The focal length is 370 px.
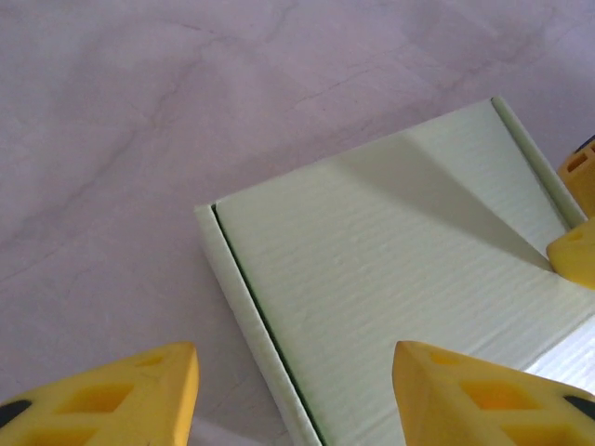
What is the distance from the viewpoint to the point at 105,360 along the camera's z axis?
140mm

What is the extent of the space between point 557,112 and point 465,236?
17.0 centimetres

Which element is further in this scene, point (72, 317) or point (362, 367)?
point (72, 317)

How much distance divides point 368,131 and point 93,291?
0.16 meters

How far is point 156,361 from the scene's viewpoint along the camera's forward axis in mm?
79

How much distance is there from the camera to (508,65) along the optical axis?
25.1 cm

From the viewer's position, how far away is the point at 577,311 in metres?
0.14

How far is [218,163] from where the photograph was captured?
179 mm

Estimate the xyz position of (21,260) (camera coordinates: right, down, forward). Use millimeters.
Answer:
(-110, 15, 146)

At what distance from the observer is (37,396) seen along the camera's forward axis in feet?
0.21

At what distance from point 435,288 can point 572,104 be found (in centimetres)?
21.2

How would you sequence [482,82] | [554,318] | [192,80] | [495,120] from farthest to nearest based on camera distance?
[482,82] > [192,80] > [495,120] > [554,318]

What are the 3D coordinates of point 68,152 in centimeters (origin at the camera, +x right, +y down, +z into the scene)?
(-10.3, -3.3, 16.6)

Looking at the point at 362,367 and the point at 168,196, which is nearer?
the point at 362,367

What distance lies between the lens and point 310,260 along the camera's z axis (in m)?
0.13

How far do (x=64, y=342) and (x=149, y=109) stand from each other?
11.3 centimetres

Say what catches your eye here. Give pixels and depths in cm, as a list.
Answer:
- bare desk [139, 139]: 17.5 cm
- paper box [390, 251]: 13.4 cm

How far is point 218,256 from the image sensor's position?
0.401ft
